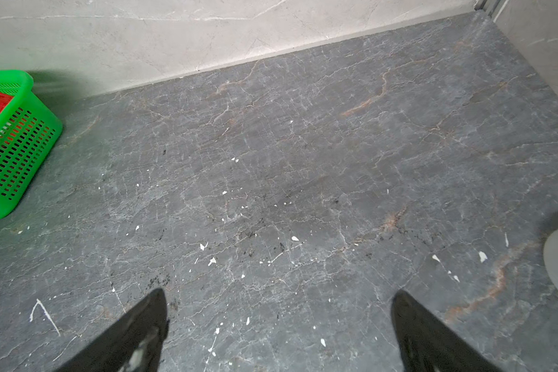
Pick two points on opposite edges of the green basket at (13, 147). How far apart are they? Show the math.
Real size ≈ 21.8 cm
Edges: (16, 70), (16, 203)
Size in pixels = 203 − 70 = 133 px
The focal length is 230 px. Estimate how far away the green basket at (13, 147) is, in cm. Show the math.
Distance from the camera = focal length × real size ÷ size in pixels = 230 × 21.8 ÷ 133 = 37.7 cm
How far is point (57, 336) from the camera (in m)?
0.285
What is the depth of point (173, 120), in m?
0.417
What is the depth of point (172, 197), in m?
0.346
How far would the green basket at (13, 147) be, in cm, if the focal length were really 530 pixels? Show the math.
Distance from the camera = focal length × real size ÷ size in pixels = 530 × 21.8 ÷ 133 = 86.9 cm
